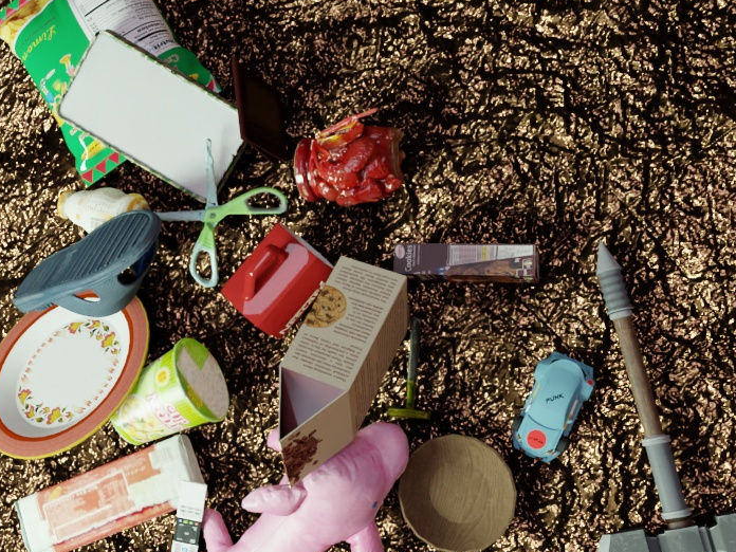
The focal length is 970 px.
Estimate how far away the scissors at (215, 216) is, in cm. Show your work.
Opposite edges: (273, 187), (201, 286)
Physical size across the line of sight ≈ 13.6 cm
Size in pixels = √((273 − 201)² + (286 − 187)²) = 122 px
Distance = focal length × physical size / size in pixels = 970 × 13.6 / 122 = 108.1 cm
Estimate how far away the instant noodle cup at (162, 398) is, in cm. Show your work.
Opposite edges: (110, 419), (226, 384)
Physical size across the line of sight ≈ 13.3 cm
Size in pixels = √((226 − 110)² + (419 − 384)²) = 121 px
Distance = focal length × physical size / size in pixels = 970 × 13.3 / 121 = 106.6 cm
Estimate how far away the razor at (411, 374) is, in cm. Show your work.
Opposite edges: (412, 317), (411, 419)
Physical size across the line of sight ≈ 10.7 cm
Size in pixels = √((412 − 411)² + (419 − 317)²) = 102 px
Distance = focal length × physical size / size in pixels = 970 × 10.7 / 102 = 101.8 cm
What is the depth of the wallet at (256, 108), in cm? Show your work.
Opposite edges: (233, 56), (284, 159)
Physical size across the line of sight ≈ 12.5 cm
Size in pixels = √((284 − 233)² + (159 − 56)²) = 115 px
Distance = focal length × physical size / size in pixels = 970 × 12.5 / 115 = 105.4 cm
